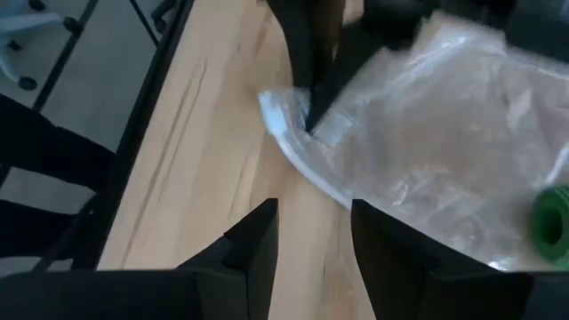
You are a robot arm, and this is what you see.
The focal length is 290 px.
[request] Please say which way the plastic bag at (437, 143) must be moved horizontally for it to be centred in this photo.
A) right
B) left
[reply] B) left
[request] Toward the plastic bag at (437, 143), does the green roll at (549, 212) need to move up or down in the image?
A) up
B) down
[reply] A) up
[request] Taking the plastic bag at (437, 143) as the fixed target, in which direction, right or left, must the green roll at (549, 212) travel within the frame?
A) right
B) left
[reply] B) left
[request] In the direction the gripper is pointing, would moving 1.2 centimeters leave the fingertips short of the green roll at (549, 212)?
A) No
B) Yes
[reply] B) Yes
